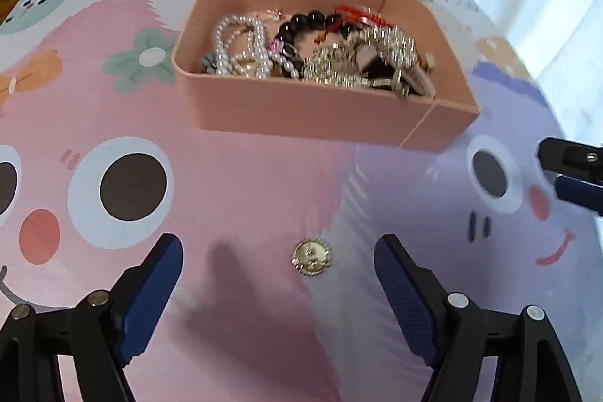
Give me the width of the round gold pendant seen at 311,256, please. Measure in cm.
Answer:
2.1 centimeters
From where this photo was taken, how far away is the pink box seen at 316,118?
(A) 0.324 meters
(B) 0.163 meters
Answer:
(B) 0.163 meters
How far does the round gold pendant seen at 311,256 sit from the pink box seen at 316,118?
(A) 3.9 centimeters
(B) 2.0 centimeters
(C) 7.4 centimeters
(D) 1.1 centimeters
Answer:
(C) 7.4 centimeters
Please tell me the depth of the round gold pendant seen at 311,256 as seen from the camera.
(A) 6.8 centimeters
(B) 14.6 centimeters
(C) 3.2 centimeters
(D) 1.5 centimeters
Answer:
(B) 14.6 centimeters
